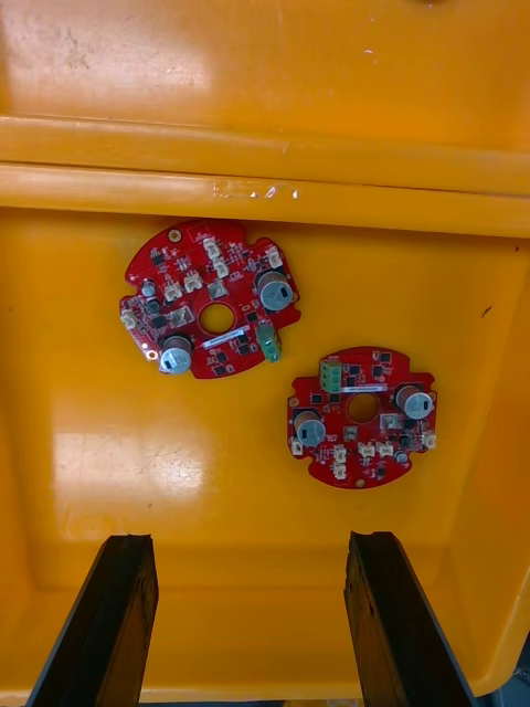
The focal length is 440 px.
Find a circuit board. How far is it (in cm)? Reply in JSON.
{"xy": [328, 421], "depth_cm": 26.0}
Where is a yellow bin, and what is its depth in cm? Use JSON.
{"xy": [398, 175], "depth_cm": 15.9}
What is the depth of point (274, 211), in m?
0.16
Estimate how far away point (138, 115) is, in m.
0.20
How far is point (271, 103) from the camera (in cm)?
20.6
